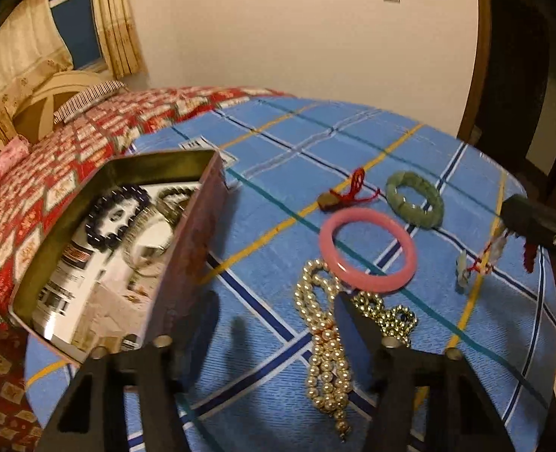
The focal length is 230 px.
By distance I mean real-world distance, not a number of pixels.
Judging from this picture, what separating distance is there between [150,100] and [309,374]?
892 mm

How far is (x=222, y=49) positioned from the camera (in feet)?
4.66

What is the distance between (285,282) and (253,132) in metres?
0.23

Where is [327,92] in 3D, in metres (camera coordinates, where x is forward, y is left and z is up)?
(1.221, -0.302, 0.815)

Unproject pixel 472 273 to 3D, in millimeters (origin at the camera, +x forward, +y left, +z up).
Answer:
(137, -160, -36)

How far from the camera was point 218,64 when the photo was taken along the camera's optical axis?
1560 millimetres

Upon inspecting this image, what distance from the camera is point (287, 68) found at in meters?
1.26

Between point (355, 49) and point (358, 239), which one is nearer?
point (358, 239)

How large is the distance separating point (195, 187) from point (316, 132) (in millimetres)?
175

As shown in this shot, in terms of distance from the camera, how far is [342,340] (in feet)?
0.30

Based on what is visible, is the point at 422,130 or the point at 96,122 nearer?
the point at 422,130

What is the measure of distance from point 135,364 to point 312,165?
234 mm

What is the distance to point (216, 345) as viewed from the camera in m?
0.12

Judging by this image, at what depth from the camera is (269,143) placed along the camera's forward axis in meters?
0.28

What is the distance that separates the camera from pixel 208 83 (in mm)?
1785

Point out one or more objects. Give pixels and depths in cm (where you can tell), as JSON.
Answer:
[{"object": "dark bead bracelet", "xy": [117, 218]}, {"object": "red-corded charm", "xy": [348, 195], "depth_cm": 19.5}, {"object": "pink tin box", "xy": [194, 248], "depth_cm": 14.8}, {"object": "green jade bracelet", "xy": [414, 199]}, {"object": "pink bangle", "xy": [367, 255]}, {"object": "red-tasselled pendant", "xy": [480, 263]}]

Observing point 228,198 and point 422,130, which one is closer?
point 228,198

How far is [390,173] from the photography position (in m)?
0.23
